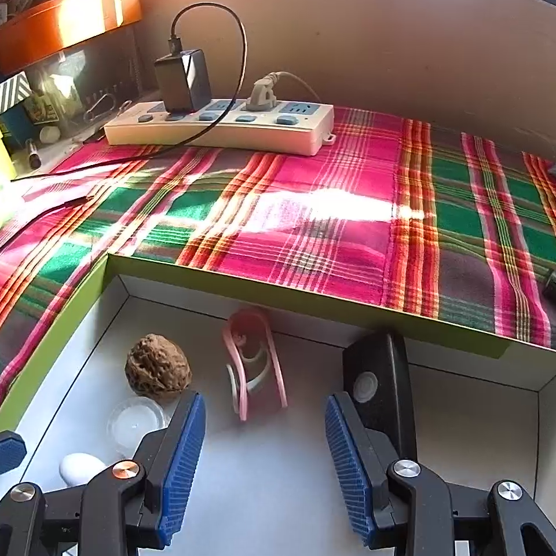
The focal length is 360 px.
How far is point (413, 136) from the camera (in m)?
0.310
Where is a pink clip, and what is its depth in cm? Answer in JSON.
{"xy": [247, 332], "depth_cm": 16.0}
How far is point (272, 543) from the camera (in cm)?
11.9
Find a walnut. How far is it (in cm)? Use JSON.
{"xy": [156, 368], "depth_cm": 14.3}
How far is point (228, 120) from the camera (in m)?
0.301
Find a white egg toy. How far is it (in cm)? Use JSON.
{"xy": [76, 468], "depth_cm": 11.9}
